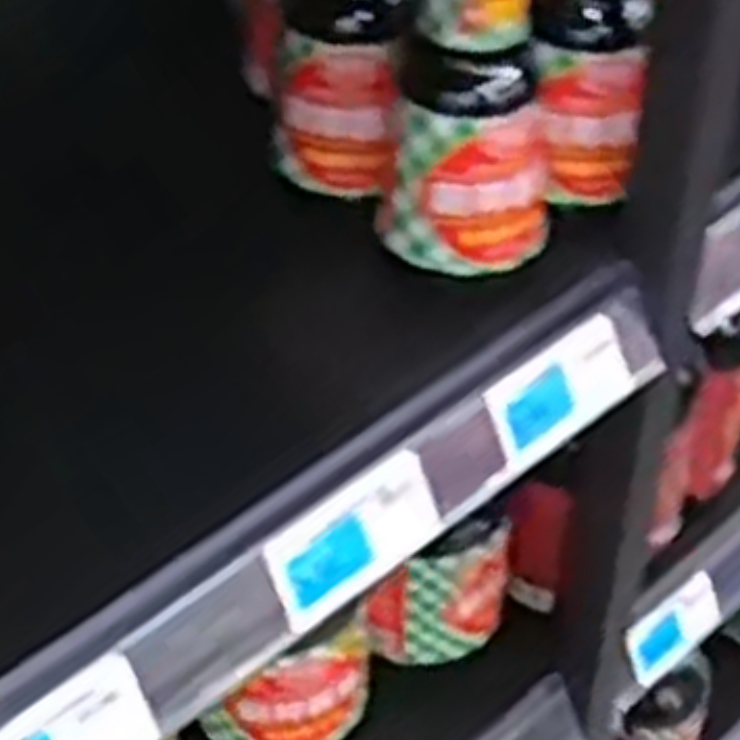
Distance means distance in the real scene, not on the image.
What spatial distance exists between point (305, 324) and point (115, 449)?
12.9 centimetres

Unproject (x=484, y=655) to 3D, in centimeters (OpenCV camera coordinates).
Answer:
(6.9, 17.1, 90.8)

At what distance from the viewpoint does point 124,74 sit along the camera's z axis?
31.73 inches

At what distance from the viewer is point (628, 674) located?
96.2 cm

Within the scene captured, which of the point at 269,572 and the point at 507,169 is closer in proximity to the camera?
the point at 269,572

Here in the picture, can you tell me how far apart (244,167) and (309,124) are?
0.400 feet

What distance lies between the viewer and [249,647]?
0.575 m

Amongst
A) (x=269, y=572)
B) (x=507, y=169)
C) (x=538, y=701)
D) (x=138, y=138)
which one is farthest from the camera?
(x=538, y=701)

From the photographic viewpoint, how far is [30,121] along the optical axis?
812 millimetres

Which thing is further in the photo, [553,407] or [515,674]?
[515,674]

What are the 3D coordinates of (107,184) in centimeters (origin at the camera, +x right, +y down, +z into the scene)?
(-14.1, -10.0, 82.8)

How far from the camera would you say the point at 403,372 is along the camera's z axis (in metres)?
0.841

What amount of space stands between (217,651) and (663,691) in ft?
2.318

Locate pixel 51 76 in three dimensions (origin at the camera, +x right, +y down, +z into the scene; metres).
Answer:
(-0.166, -0.153, 0.804)

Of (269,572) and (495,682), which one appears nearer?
(269,572)

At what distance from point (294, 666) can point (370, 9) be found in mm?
331

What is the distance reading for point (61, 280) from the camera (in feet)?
2.753

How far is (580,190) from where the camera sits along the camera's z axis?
71.1cm

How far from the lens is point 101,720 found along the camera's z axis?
0.534m

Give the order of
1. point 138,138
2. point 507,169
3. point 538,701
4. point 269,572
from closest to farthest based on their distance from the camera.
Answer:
point 269,572, point 507,169, point 138,138, point 538,701

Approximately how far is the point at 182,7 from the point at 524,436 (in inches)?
11.73

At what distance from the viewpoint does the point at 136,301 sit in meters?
0.845

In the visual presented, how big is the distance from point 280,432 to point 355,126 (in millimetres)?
226
